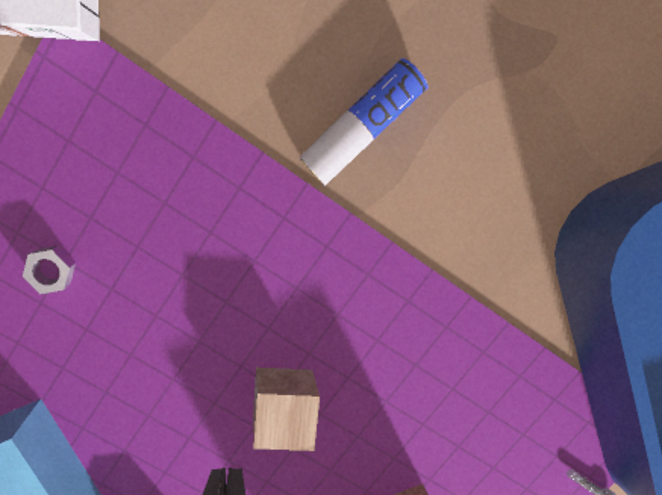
Query: Looking at this wrist-camera photo, should the end effector go up or down to be pointed right at the nut at column 40, row 277? Tell me briefly.
Result: Up in the wrist-cam view.
Query: Approach-axis distance from fingertips to the block at column 285, row 409, please. Tell me briefly.
Result: Estimated 49 mm.
Query: Range to the battery? Tell me briefly.
Result: Estimated at 195 mm.
Query: in my own camera frame should I move up or down so I'm pointing straight at the battery
Tell me briefly.
Result: Up from the camera's view.
Query: Where do I need to move, side to side and up and down, to be pointing at the block at column 285, row 409? Tell me briefly.
Result: Adjust 20 mm to the right and 2 mm up.
Query: Which way, and how far, should the hand shift sideways to be centered on the bolt? Tell me briefly.
Result: It comes to 159 mm to the right.
